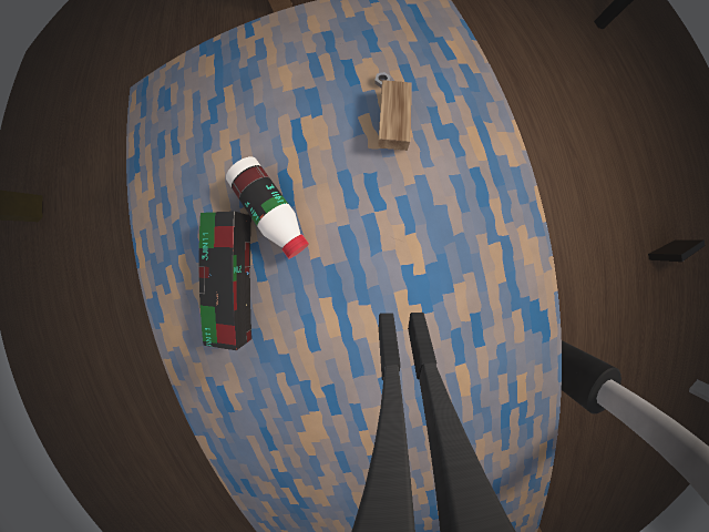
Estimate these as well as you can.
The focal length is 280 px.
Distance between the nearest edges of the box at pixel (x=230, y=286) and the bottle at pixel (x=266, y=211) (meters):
0.006
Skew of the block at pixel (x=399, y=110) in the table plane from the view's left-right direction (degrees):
85
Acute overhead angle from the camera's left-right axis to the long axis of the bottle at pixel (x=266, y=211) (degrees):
53
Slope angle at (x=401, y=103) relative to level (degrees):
0
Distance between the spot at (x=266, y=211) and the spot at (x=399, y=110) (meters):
0.197
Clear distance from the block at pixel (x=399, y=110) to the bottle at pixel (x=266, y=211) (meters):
0.130
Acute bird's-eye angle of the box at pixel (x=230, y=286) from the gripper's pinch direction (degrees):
88
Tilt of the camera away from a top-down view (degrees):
5
